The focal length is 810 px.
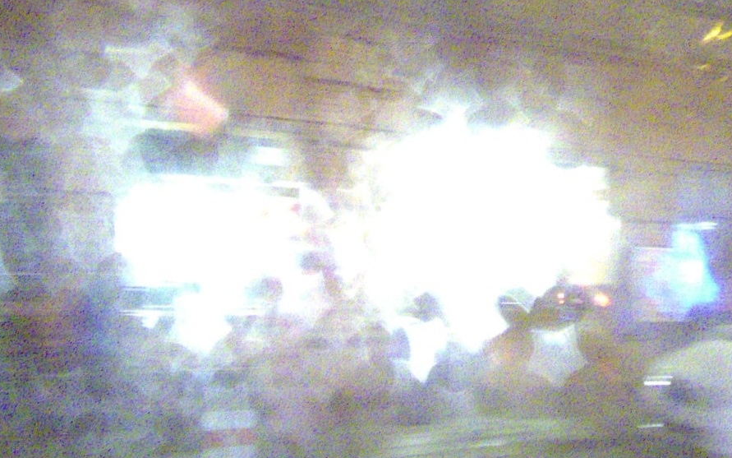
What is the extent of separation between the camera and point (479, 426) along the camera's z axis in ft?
24.9

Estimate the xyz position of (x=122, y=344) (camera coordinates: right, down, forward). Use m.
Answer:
(-2.07, 0.95, 6.82)

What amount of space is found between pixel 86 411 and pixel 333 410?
2892mm

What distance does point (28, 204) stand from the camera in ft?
27.4

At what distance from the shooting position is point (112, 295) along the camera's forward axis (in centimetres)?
674

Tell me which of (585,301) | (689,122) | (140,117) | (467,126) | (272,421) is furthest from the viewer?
(689,122)

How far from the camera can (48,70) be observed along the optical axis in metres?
8.32

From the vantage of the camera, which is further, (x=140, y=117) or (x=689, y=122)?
(x=689, y=122)

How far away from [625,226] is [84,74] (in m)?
7.55

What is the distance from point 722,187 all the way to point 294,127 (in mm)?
7140

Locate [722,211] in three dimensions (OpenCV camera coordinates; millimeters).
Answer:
(5515, -245, 12584)

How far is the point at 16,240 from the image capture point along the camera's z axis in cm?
824

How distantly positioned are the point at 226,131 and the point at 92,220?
1739 millimetres

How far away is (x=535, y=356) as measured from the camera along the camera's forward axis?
35.4 ft

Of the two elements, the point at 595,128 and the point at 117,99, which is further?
the point at 595,128

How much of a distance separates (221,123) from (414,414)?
184 inches

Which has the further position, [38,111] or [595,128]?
[595,128]

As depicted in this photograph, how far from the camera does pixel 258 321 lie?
912 centimetres

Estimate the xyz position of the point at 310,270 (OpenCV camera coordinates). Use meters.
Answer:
(-0.64, 0.46, 9.37)

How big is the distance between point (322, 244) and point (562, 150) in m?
3.84

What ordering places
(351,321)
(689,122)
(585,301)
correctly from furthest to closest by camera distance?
(689,122) → (585,301) → (351,321)

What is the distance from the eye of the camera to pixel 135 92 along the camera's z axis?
8.68 m

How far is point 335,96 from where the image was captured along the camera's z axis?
963 centimetres
